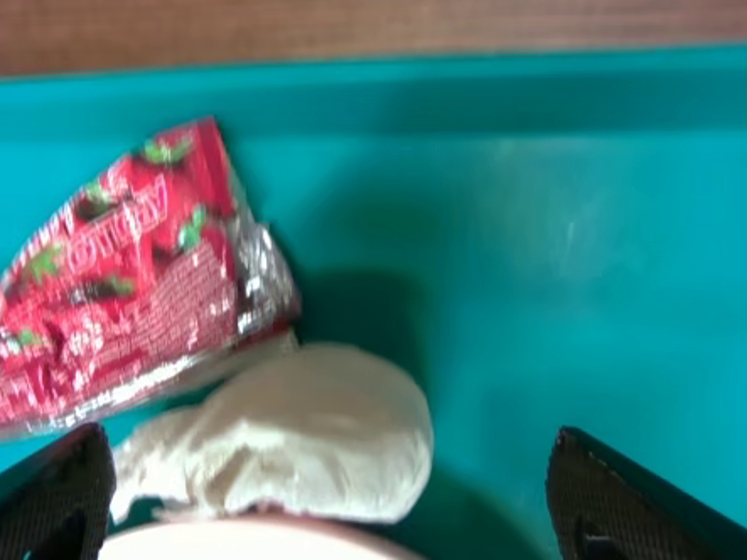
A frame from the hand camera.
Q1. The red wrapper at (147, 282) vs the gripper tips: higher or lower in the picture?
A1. Higher

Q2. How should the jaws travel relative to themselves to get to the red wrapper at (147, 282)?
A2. Left: 4.6 cm, then up: 0.6 cm, then forward: 5.2 cm

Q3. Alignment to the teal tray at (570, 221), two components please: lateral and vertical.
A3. Right: 6.2 cm, then up: 2.0 cm

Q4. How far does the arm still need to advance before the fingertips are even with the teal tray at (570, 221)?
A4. 6.0 cm

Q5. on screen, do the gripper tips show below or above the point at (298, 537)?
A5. Above

